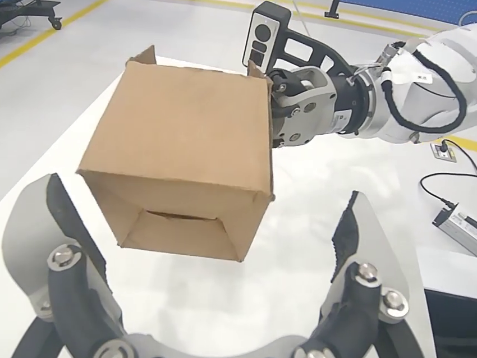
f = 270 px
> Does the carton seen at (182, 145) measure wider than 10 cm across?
No.
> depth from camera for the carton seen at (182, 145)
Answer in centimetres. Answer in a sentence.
From the look of it, the carton seen at (182, 145) is 11.6 cm from the camera.
